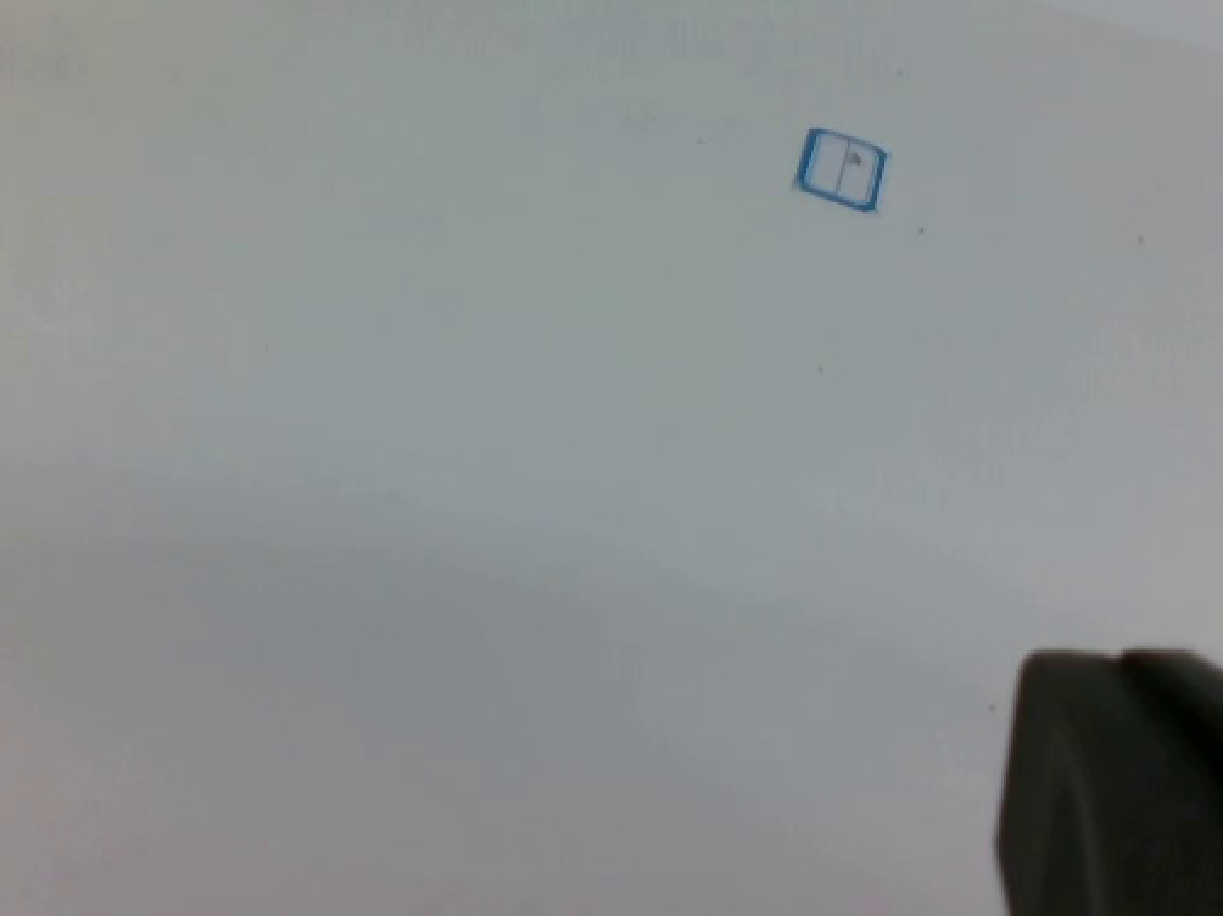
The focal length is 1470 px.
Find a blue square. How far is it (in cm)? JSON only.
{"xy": [841, 166], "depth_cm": 38.9}
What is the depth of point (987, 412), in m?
0.333
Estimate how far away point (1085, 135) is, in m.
0.429
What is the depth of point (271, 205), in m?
0.327
